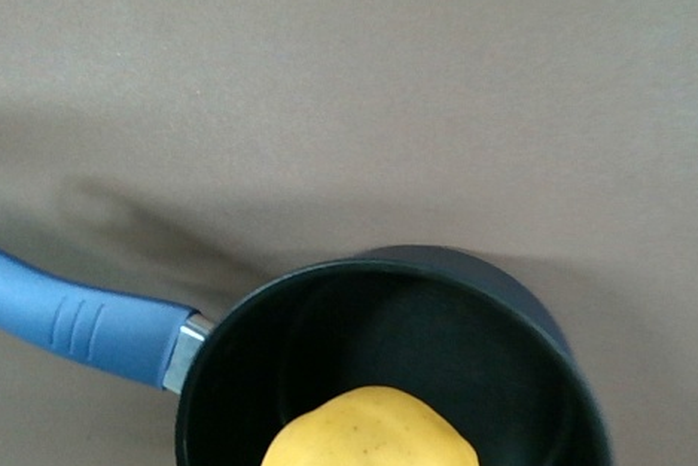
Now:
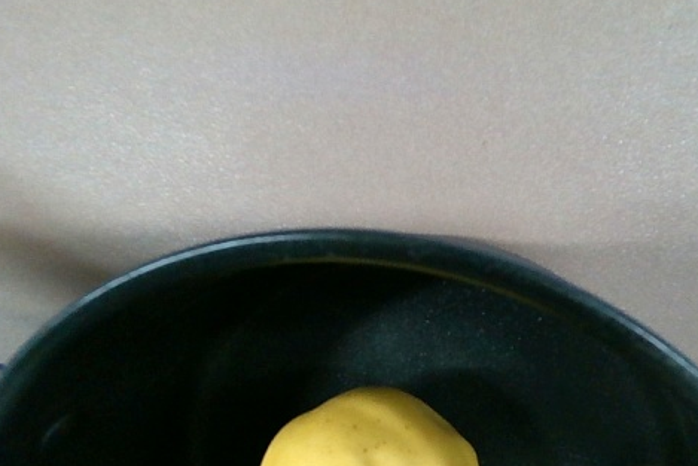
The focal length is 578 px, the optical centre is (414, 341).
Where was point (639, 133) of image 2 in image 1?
[563, 191]
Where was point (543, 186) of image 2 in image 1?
[505, 219]
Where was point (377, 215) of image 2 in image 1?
[405, 230]
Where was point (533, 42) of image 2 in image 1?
[503, 134]
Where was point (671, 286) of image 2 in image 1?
[579, 283]
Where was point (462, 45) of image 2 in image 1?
[460, 133]
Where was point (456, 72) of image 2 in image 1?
[456, 148]
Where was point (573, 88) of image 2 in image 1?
[525, 163]
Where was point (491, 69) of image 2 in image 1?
[477, 148]
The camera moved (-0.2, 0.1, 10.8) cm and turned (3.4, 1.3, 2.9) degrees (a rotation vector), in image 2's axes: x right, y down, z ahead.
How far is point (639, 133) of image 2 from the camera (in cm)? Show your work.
Same point in image 1: (563, 191)
Lens distortion: small
Corrected for the turn = (563, 191) rotated by (-3.4, -1.3, -2.9) degrees = (540, 221)
Parallax in x = 540 - 639 = -99 px
Pixels from centre = 540 - 414 = 126 px
Depth = (focal length · move right - pixels from centre · move ahead) / parallax = (578 · (-0.2) - 126 · 10.8) / (-99) = (-115.6 - 1360.8) / (-99) = -1476.4 / (-99) = 14.9 cm
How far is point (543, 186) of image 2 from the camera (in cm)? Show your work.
Same point in image 1: (505, 219)
Lens distortion: small
Corrected for the turn = (505, 219) rotated by (-3.4, -1.3, -2.9) degrees = (485, 251)
Parallax in y = 251 - 186 = 65 px
Pixels from centre = 251 - 341 = -90 px
Depth = (focal length · move down - pixels from centre · move ahead) / parallax = (578 · 0.1 - (-90) · 10.8) / 65 = (57.8 - (-972)) / 65 = 1029.8 / 65 = 15.8 cm
